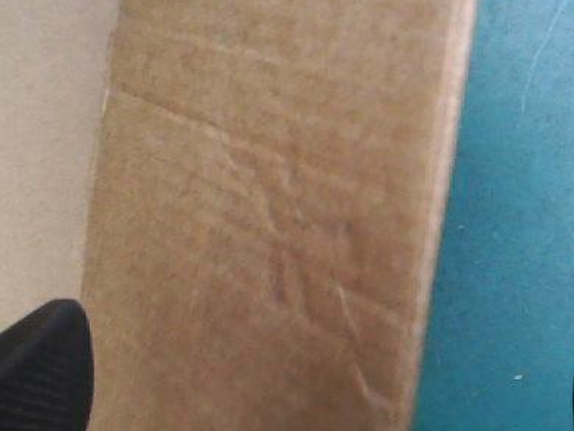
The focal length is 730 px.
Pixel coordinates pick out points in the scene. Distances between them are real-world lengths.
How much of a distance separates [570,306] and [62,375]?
15.6cm

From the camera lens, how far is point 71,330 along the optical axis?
11.5 centimetres

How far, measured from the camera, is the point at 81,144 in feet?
0.762

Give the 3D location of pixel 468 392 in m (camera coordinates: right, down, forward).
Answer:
(0.056, 0.054, 0.227)

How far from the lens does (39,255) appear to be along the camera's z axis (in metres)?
0.243

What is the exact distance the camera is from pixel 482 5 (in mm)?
201

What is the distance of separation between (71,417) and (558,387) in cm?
15.7

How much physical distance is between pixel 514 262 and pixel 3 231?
16.2 centimetres

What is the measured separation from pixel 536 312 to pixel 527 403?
29mm

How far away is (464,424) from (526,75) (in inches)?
4.29

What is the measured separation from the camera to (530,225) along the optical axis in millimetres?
212

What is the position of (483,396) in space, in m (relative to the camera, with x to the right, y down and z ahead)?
(0.061, 0.056, 0.227)

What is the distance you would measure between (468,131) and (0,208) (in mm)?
150

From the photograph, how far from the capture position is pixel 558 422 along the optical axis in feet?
0.734

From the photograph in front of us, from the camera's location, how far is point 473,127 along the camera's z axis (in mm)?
209

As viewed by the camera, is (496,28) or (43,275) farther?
(43,275)

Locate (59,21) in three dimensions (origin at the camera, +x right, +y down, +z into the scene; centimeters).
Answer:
(-7.0, -6.0, 22.5)

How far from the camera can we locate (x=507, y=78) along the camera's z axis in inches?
8.03

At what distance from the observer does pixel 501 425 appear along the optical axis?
22.7 centimetres
